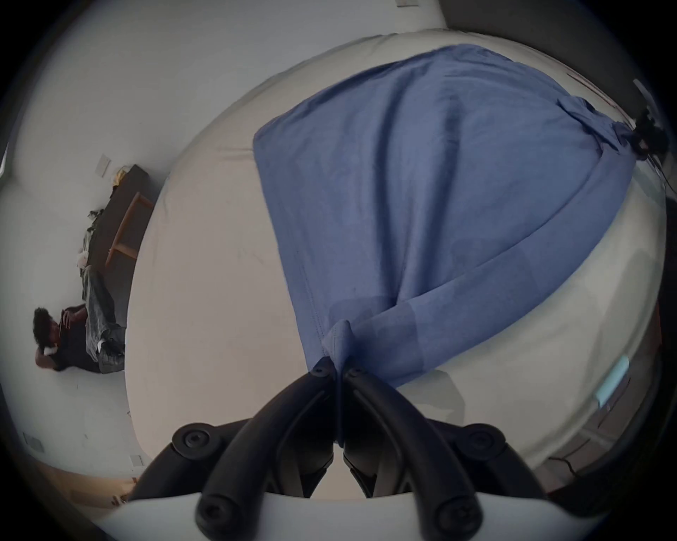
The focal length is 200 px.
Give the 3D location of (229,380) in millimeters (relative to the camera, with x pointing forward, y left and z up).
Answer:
(160, 108, -108)

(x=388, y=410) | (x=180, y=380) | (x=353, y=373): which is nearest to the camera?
(x=388, y=410)

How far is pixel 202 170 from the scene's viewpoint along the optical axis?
1.340 feet

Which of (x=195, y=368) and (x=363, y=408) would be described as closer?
(x=363, y=408)

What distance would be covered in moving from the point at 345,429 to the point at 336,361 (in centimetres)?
3.9

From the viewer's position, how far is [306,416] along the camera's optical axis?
6.3 cm

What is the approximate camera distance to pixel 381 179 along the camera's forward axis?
16.8 cm

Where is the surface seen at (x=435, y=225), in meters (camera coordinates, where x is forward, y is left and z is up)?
(0.134, -0.071, 0.034)

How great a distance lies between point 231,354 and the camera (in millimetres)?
169

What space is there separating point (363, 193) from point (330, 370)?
0.143 m

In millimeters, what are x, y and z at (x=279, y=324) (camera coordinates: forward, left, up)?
(160, 49, -45)

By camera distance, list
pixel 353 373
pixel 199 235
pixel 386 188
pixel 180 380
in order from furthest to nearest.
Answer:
pixel 199 235
pixel 180 380
pixel 386 188
pixel 353 373

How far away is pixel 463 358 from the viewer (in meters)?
0.115

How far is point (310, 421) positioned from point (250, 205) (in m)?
0.248

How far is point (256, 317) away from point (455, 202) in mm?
198

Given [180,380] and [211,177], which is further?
[211,177]

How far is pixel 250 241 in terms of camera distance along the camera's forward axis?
0.210 meters

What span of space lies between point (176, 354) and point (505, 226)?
0.399 meters

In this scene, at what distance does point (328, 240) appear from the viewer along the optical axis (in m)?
0.168

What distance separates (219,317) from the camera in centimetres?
19.1

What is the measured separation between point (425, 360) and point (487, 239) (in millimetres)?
98

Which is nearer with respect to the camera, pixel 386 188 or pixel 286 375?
pixel 286 375

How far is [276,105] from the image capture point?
0.390 m
